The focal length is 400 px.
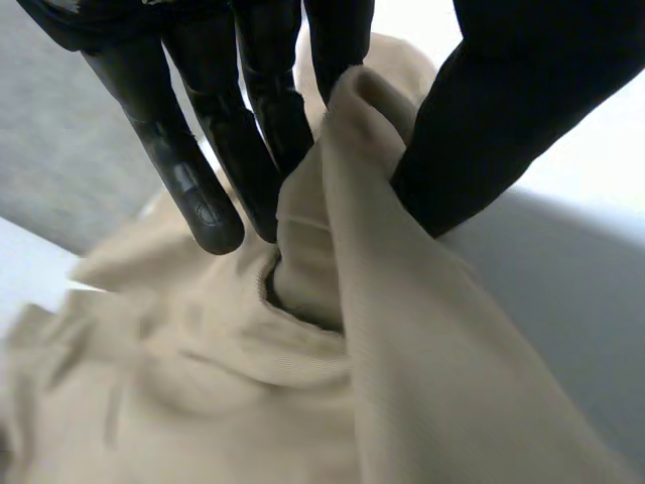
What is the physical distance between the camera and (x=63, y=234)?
0.595 m

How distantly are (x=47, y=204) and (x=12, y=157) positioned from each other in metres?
0.074

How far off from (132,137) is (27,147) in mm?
132

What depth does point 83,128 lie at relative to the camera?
54.6cm

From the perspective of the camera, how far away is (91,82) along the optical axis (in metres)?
0.526

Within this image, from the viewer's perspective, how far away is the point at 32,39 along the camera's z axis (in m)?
0.487

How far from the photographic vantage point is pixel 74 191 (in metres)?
0.575

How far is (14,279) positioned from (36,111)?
225 mm

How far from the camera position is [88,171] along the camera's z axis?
57.1 cm

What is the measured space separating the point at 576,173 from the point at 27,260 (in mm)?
605

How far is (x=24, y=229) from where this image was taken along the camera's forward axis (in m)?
0.557

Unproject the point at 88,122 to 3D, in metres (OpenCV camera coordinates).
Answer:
(-0.327, -0.171, 0.545)

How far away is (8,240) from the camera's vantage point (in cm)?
51.5

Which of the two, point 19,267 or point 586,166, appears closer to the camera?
point 586,166

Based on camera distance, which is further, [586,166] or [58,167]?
[58,167]

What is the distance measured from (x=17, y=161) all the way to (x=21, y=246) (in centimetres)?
11.7

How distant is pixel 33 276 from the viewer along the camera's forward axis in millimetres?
491

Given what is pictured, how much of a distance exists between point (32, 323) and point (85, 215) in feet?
0.804

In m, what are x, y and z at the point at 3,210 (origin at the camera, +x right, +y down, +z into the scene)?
(-0.452, -0.050, 0.554)

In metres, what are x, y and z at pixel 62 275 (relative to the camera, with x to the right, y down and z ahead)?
(-0.354, 0.041, 0.534)
